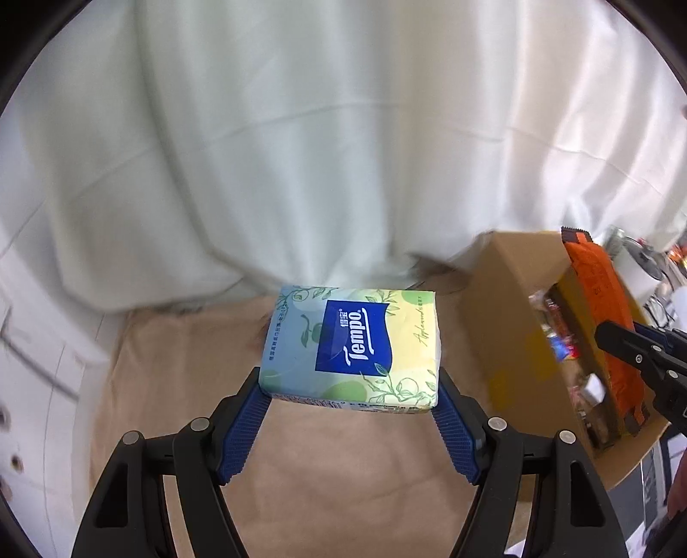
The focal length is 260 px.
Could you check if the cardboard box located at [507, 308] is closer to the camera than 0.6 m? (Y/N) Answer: Y
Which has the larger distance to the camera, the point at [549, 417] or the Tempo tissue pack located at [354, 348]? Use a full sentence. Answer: Between the point at [549, 417] and the Tempo tissue pack located at [354, 348], the object deeper in the scene is the point at [549, 417].
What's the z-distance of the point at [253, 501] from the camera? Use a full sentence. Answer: The camera is separated from the point at [253, 501] by 0.227 m.
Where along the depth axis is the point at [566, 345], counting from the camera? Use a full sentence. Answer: Along the camera's viewing axis, the point at [566, 345] is 0.327 m out.
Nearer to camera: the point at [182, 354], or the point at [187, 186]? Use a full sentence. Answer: From the camera's viewpoint, the closer of the point at [182, 354] and the point at [187, 186] is the point at [187, 186].
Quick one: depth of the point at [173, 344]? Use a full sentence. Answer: In camera coordinates, the point at [173, 344] has a depth of 0.362 m.
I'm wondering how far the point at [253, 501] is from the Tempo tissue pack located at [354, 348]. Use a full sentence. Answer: The distance of the Tempo tissue pack located at [354, 348] from the point at [253, 501] is about 0.280 m.
